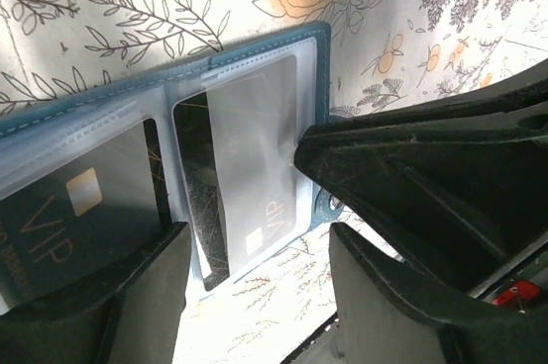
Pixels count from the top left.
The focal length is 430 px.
Along the approach direction, how far is the glare-covered card at (255, 162) past the fingertips?
(1) 5 centimeters (2) 3 centimeters
Answer: (2) 3 centimeters
How much do the fingers need to go left or right to get in line with the holder at (141, 142)?
(1) right by 4 centimeters (2) left by 4 centimeters
Answer: (2) left by 4 centimeters
Test item: indicate whether the dark VIP card at (56, 227) is located left or right of the gripper.
(1) left (2) right
Answer: (1) left
